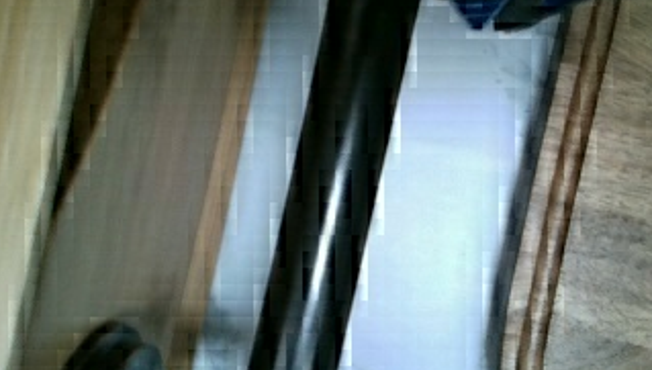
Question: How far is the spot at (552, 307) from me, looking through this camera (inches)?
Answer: 8.2in

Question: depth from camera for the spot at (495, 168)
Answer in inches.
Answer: 8.6in

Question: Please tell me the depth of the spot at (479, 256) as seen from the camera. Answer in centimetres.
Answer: 22.1cm

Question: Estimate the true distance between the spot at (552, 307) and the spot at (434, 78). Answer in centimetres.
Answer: 8.9cm

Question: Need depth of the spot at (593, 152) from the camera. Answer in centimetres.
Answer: 20.6cm

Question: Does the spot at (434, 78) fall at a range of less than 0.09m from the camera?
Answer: no

